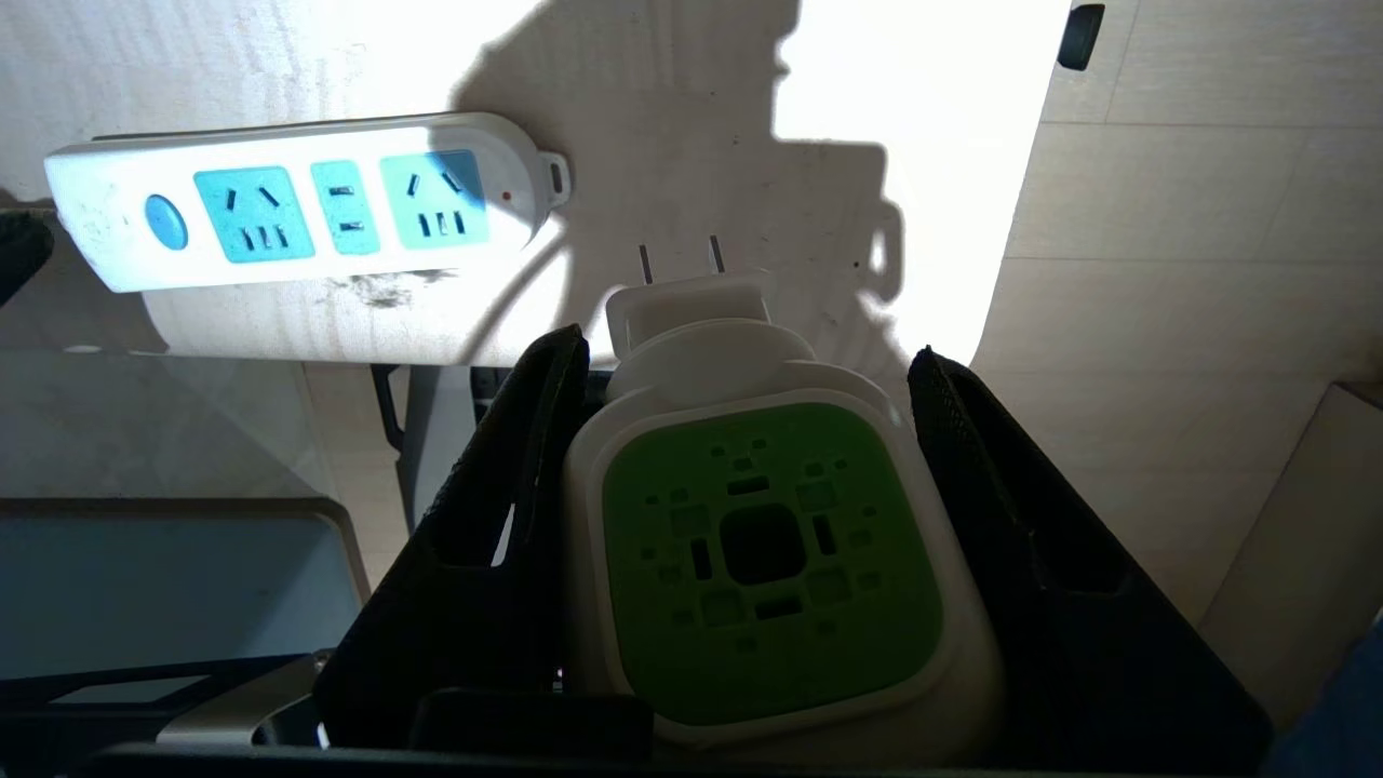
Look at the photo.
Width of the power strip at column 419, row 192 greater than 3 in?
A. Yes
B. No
B
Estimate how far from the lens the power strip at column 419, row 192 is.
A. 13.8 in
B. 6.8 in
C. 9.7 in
C
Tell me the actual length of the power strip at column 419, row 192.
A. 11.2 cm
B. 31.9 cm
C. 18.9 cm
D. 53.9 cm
C
